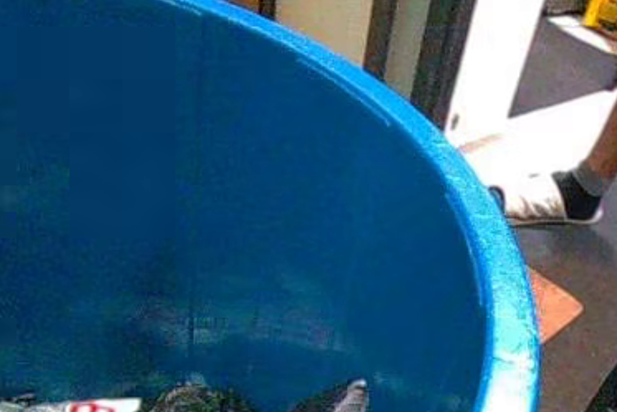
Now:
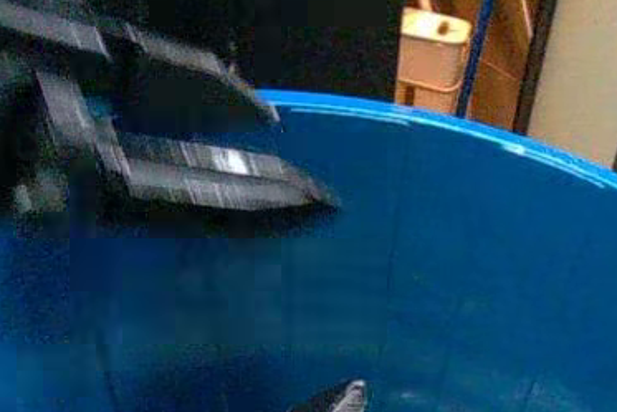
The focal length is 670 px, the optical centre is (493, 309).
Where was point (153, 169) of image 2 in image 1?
out of view
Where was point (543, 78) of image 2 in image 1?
out of view
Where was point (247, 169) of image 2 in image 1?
out of view
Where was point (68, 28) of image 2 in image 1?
out of view
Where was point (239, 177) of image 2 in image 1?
out of view
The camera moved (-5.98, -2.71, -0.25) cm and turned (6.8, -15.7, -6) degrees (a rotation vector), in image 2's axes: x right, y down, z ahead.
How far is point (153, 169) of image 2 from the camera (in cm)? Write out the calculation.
In image 1: out of view, so can't triangulate
Depth by eye ≈ 17.5 cm
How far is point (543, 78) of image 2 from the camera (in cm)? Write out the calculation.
In image 1: out of view, so can't triangulate
Depth by eye ≈ 113.5 cm
